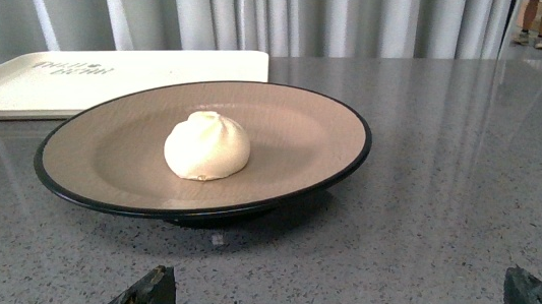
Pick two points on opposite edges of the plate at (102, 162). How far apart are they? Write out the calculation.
Actual size ≈ 21.1 cm
Opposite edges: (40, 179), (366, 123)
Apparent size = √((366 - 40)² + (179 - 123)²) = 331 px
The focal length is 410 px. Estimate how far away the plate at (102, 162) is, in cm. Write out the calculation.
Depth = focal length · actual size / apparent size = 410 · 21.1 / 331 = 26.1 cm
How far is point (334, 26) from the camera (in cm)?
68.9
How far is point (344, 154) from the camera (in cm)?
26.3
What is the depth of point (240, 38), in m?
0.682
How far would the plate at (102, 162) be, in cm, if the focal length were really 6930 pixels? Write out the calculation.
Depth = focal length · actual size / apparent size = 6930 · 21.1 / 331 = 441.8 cm
